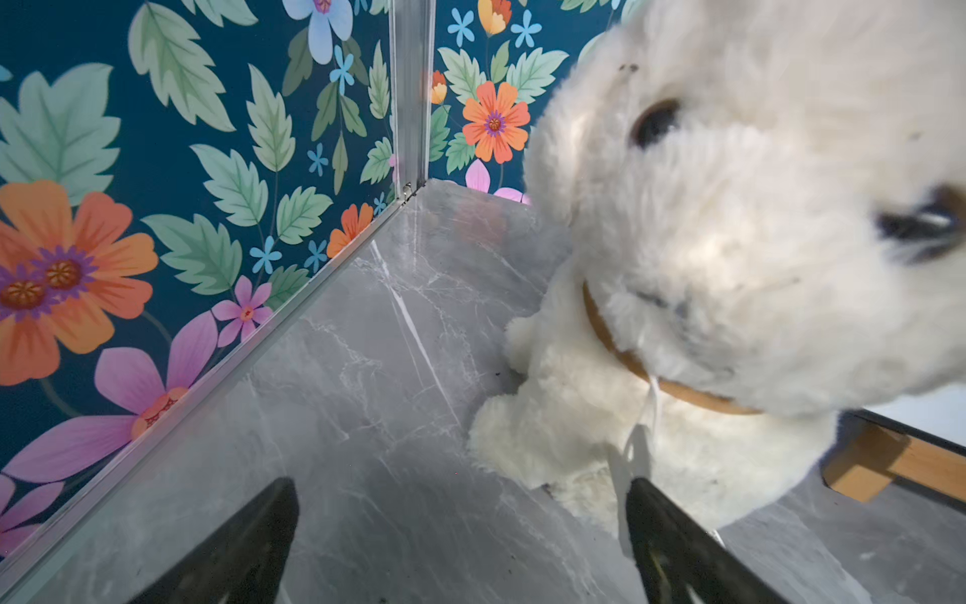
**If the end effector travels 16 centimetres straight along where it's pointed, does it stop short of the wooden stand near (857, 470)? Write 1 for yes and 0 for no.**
0

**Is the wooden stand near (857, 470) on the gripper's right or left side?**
Right.

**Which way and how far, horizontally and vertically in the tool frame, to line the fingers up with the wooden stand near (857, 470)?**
Right: 23.7 centimetres, down: 8.9 centimetres.

